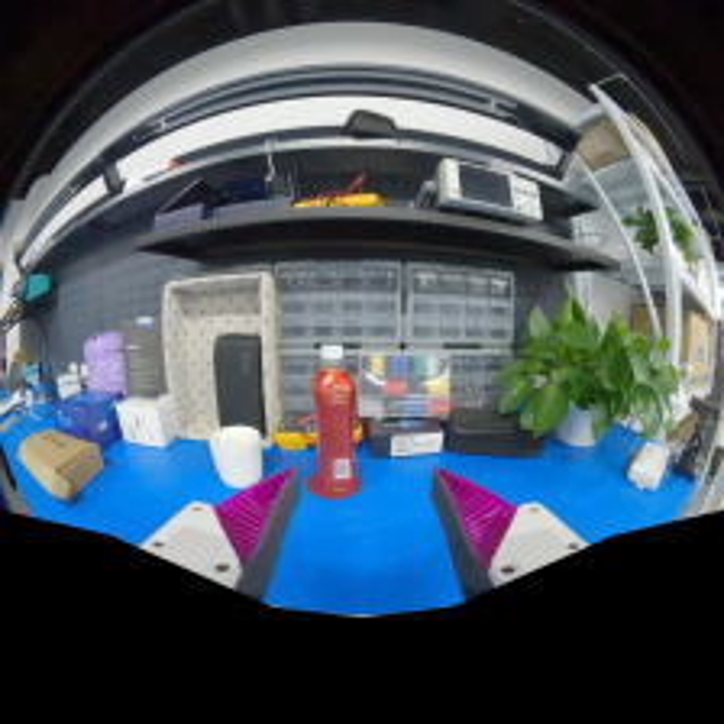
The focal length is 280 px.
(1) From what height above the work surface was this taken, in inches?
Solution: The camera is at 10.6 inches.
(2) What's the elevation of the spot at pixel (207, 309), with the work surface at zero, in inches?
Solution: Its height is 11.4 inches.
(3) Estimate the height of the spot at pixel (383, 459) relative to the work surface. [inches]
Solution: Its height is 0.0 inches.
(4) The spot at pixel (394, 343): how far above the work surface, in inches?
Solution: It's 8.2 inches up.
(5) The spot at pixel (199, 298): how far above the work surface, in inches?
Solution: Its height is 12.5 inches.
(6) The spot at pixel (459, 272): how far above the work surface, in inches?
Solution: It's 14.7 inches up.
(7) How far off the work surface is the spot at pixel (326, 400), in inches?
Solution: Its height is 6.2 inches.
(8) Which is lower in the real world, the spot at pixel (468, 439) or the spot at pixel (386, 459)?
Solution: The spot at pixel (386, 459) is lower.
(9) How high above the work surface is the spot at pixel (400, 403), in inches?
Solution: It's 3.6 inches up.
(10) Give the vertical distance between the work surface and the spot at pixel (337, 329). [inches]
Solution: Its height is 9.4 inches.
